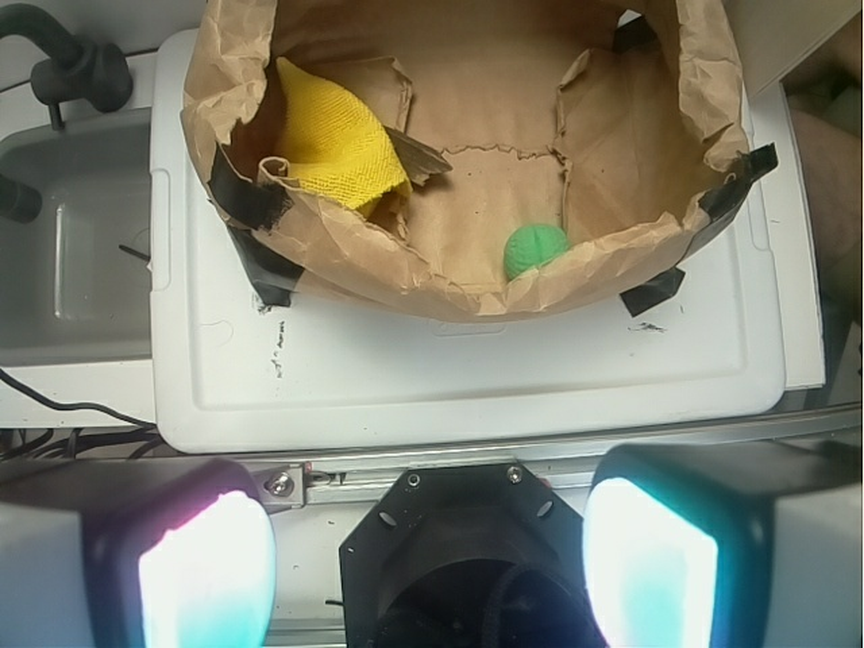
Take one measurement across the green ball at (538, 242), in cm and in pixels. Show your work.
Actual span ≈ 3.8 cm
Opposite edges: (504, 260), (563, 231)
Span in the image = sqrt((563 - 504)^2 + (260 - 231)^2) = 66 px
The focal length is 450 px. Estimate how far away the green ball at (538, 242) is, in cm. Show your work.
Depth = focal length * actual span / span in the image = 450 * 3.8 / 66 = 25.9 cm
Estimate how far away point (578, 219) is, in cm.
28.0
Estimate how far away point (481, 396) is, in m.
0.283
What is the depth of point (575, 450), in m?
0.271
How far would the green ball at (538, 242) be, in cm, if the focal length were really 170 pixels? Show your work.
Depth = focal length * actual span / span in the image = 170 * 3.8 / 66 = 9.8 cm
